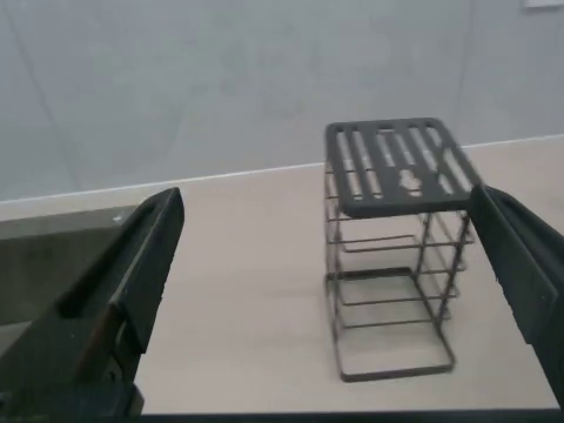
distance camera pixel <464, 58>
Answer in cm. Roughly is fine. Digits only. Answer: 72
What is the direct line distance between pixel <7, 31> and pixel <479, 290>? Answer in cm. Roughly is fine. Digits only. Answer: 78
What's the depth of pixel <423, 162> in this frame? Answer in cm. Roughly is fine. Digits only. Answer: 30
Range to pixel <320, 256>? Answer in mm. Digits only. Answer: 519
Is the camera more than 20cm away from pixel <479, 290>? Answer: Yes.
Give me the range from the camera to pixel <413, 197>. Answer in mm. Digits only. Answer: 269
